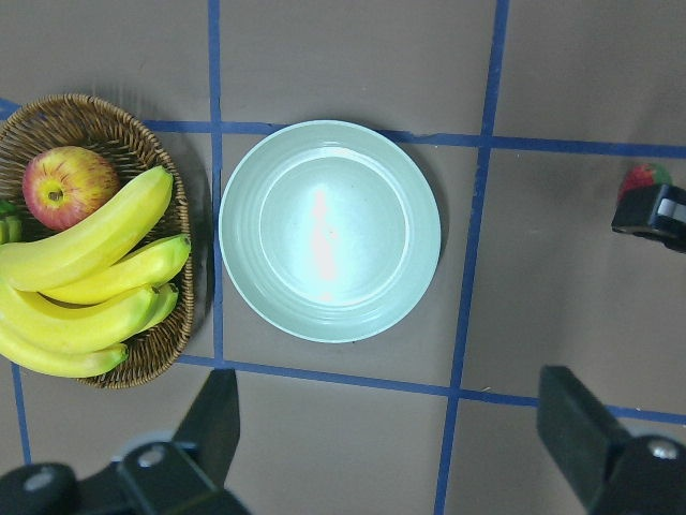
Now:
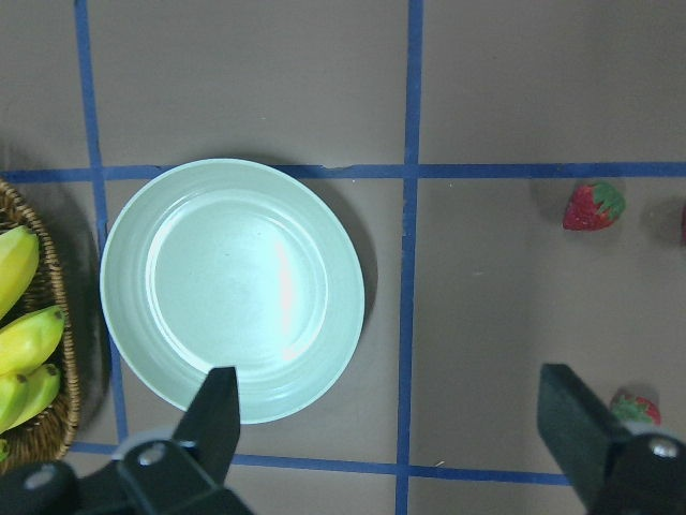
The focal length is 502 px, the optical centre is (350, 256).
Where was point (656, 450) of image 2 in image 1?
on the gripper
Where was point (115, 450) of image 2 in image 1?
[210, 362]
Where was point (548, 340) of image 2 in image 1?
[588, 291]
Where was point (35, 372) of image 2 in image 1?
[163, 287]
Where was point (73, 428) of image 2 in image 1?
[186, 337]
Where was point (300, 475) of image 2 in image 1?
[366, 392]
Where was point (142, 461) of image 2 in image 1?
on the gripper
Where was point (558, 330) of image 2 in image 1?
[598, 284]
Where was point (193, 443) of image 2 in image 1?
on the gripper
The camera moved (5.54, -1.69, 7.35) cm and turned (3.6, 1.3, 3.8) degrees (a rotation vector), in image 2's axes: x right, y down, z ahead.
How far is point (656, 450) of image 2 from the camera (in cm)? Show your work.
Same point in image 1: it moves with the camera, so can't triangulate
Estimated depth ≈ 9.8 cm
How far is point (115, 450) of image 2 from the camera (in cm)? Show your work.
Same point in image 1: (210, 362)
Lens distortion: small
Corrected for the turn = (210, 362) rotated by (-3.6, -1.3, -3.8) degrees = (204, 406)
Disparity in x = 204 − 115 = 89 px
Pixels from centre = 204 − 350 = -146 px
Depth = (focal length × move right − pixels from centre × move ahead) ÷ disparity = (502 × 5.54 − (-146) × 7.35) ÷ 89 = (2781.08 − (-1073.1)) ÷ 89 = 3854.18 ÷ 89 = 43.3 cm
